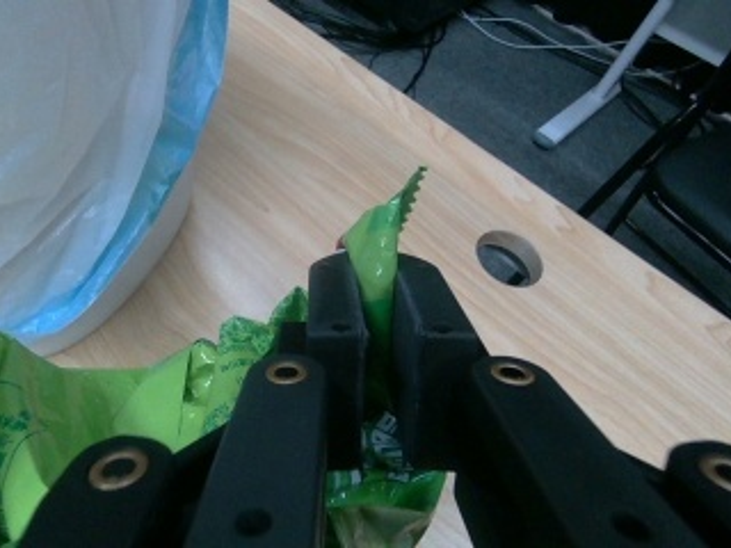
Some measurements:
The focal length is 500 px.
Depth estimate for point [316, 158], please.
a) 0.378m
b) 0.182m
a
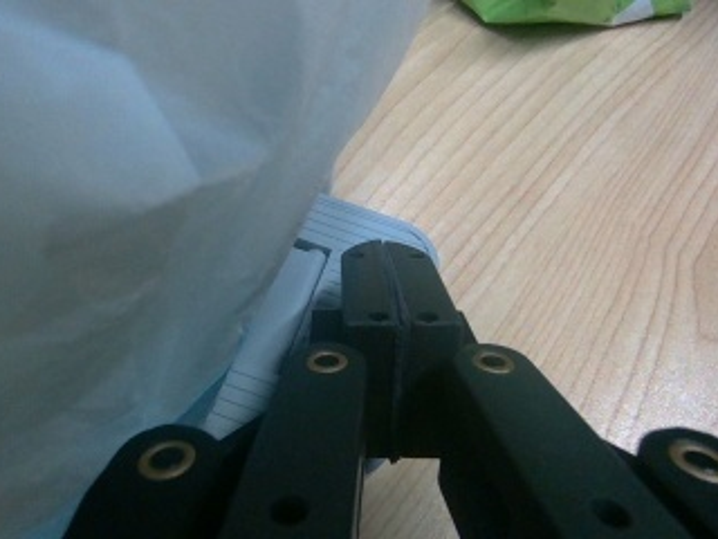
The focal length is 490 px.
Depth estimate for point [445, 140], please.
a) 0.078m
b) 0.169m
b
